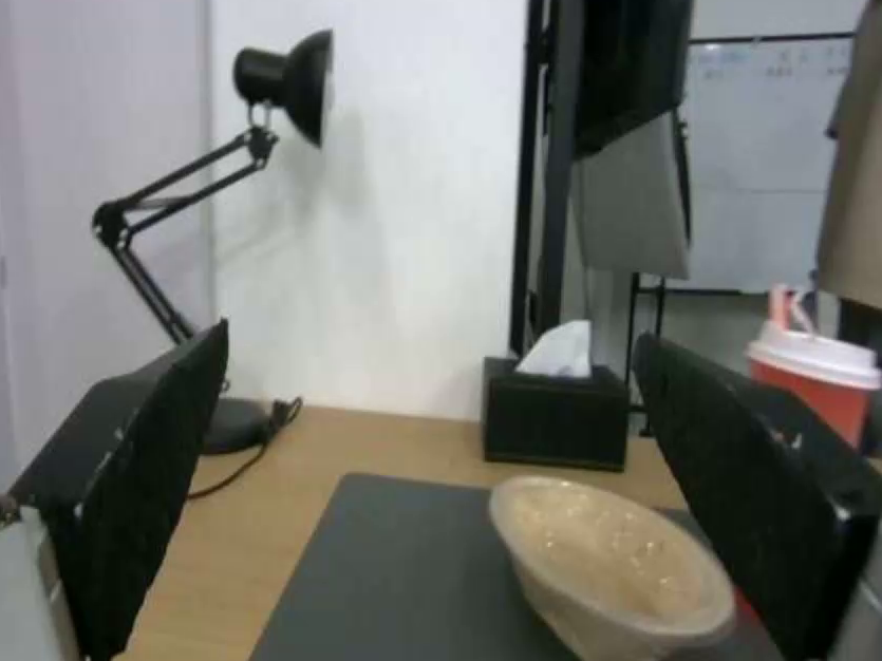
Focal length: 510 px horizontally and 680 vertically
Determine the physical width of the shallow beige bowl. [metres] 0.14
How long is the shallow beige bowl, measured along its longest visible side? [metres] 0.20
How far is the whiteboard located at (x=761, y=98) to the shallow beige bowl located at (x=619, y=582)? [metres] 2.67
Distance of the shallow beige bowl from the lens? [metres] 0.45
